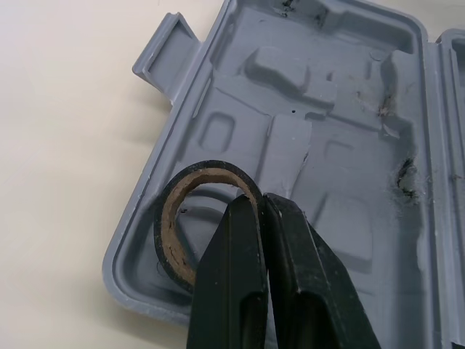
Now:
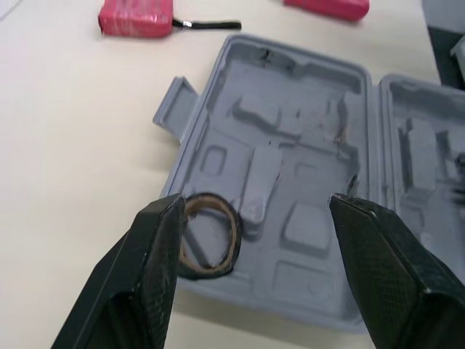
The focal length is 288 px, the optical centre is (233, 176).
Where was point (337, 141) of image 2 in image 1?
[382, 114]
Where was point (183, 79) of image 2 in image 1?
[179, 17]
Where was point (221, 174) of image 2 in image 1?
[227, 151]
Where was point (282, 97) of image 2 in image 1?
[309, 55]
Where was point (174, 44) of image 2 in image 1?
out of view
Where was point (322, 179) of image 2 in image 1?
[362, 163]
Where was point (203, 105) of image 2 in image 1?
[206, 56]
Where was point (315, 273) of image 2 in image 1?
hidden
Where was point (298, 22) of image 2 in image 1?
out of view
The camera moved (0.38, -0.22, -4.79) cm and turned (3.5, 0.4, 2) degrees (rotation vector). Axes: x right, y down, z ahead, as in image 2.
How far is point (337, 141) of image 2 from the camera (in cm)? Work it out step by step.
Same point in image 1: (382, 114)
Lens distortion: small
With the camera's turn undone = (382, 114) rotated by (-3.5, -0.4, -2) degrees = (376, 127)
Disparity in x = 376 − 337 = 39 px
Pixels from centre = 376 − 233 = 143 px
Depth = (focal length × move right − pixels from centre × move ahead) ÷ disparity = (288 × 0.38 − 143 × (-4.79)) ÷ 39 = (109.44 − (-684.97)) ÷ 39 = 794.41 ÷ 39 = 20.4 cm
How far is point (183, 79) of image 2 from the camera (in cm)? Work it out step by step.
Same point in image 1: (179, 17)
Lens distortion: small
With the camera's turn undone = (179, 17) rotated by (-3.5, -0.4, -2) degrees = (174, 41)
Disparity in y = 41 − 79 = -38 px
Pixels from centre = 41 − 176 = -135 px
Depth = (focal length × move down − pixels from centre × move ahead) ÷ disparity = (288 × (-0.22) − (-135) × (-4.79)) ÷ (-38) = (-63.36 − 646.65) ÷ (-38) = -710.01 ÷ (-38) = 18.7 cm
